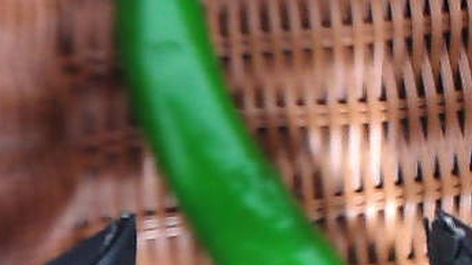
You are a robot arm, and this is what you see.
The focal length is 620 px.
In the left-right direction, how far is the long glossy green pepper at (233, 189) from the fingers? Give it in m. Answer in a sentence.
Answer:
The horizontal offset in the image from the tool tip to the long glossy green pepper at (233, 189) is 0.011 meters left.
